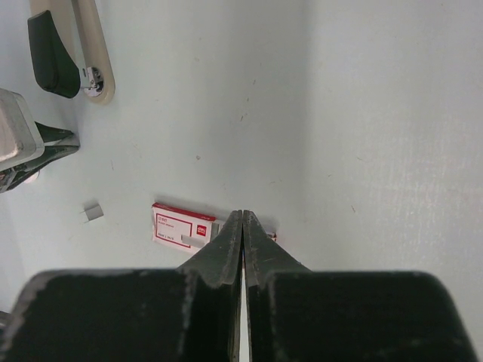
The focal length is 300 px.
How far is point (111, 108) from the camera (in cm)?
30.0
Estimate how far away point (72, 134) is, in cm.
32.1
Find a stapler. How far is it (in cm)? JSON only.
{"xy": [71, 63], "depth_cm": 25.1}
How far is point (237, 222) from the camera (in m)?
0.122
